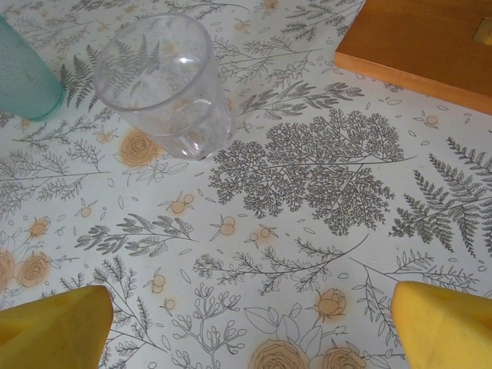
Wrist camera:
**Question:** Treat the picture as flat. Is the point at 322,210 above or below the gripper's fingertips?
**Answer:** Above

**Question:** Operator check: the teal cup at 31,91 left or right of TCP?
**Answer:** Left

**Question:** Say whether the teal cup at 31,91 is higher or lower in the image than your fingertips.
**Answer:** Higher

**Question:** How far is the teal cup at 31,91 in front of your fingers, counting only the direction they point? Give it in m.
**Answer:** About 0.234 meters

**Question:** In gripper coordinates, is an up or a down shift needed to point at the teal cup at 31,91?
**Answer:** Up

